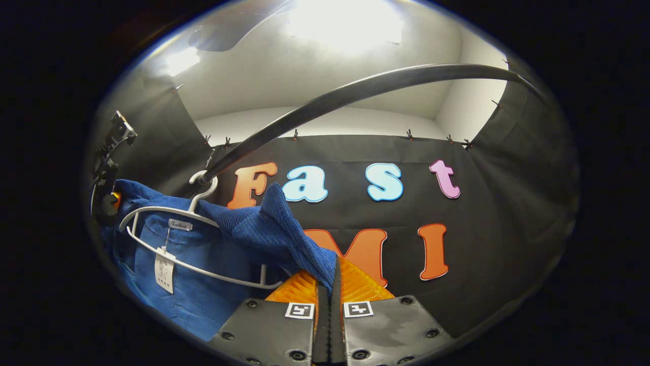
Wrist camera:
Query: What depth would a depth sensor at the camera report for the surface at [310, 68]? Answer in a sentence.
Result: The surface at [310, 68] sits about 4.2 feet away.
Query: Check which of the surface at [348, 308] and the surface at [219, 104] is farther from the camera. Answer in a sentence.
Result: I'd go with the surface at [219, 104].
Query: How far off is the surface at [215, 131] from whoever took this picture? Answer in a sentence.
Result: The surface at [215, 131] sits about 5.3 feet away.
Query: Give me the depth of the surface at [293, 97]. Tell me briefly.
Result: Roughly 5.4 feet from the viewpoint.
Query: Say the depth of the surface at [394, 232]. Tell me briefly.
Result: About 2.1 feet.
